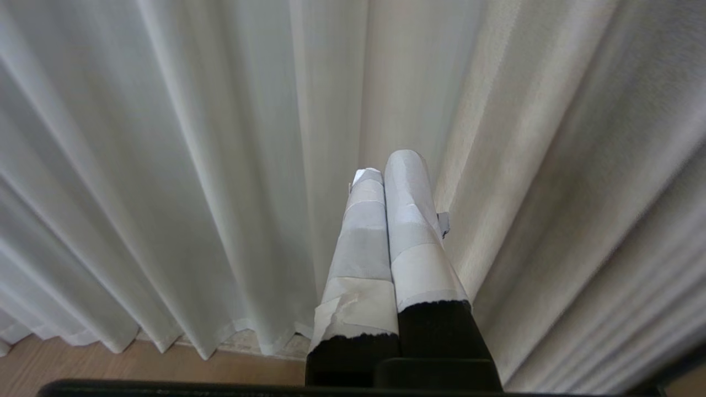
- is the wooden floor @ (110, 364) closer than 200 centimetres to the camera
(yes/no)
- Yes.
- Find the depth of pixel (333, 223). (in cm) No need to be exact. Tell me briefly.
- Pixel (333, 223) sits 62 centimetres from the camera.
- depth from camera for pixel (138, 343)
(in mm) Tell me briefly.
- Pixel (138, 343) appears at a camera distance of 1099 millimetres.
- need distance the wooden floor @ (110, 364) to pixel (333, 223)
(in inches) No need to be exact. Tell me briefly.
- Measured point to point, the wooden floor @ (110, 364) and pixel (333, 223) are 38 inches apart.
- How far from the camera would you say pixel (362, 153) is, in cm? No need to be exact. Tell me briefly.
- From the lens, pixel (362, 153) is about 51 centimetres away.
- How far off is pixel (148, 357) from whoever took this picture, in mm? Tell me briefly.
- The camera sees pixel (148, 357) at a depth of 1082 millimetres.
